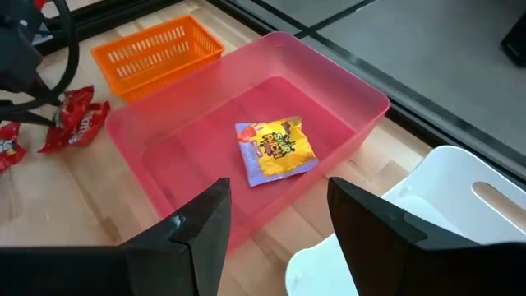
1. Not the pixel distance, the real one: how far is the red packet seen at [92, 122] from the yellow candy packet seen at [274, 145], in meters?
approx. 0.240 m
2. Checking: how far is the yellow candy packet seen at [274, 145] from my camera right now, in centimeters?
approx. 31.7 cm
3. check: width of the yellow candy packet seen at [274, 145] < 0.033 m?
no
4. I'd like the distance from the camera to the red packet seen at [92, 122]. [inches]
approx. 13.6 in
